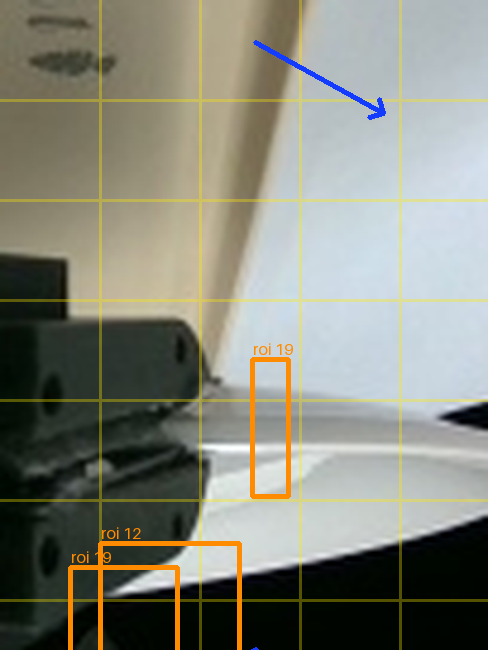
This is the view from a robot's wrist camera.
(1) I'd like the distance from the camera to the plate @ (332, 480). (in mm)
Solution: Approx. 227 mm
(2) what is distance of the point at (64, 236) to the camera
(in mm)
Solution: Approx. 308 mm
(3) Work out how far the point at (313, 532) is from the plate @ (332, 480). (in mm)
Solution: Approx. 23 mm
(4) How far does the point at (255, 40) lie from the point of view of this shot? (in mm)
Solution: Approx. 242 mm
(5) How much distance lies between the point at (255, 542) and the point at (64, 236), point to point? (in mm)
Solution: Approx. 114 mm
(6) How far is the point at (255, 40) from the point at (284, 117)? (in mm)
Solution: Approx. 26 mm
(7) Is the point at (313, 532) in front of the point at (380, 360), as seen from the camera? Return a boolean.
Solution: True
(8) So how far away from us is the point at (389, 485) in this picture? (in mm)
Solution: Approx. 225 mm
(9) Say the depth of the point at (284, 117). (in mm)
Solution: Approx. 262 mm
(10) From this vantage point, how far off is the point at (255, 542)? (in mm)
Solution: Approx. 248 mm
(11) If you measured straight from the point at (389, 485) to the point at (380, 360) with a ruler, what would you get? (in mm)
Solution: Approx. 317 mm
